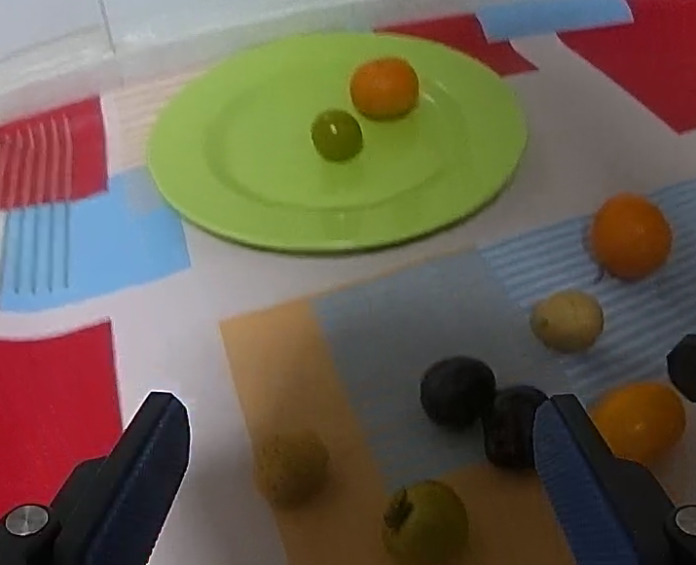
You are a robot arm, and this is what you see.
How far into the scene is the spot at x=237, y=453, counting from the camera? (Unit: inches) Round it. 9in.
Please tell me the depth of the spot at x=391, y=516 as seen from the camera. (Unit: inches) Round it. 7in.
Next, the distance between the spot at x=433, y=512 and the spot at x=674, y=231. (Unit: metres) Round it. 0.21m.
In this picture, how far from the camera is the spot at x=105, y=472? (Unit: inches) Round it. 3in.
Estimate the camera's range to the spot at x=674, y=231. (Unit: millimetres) 287mm.
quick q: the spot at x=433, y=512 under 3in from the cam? No.
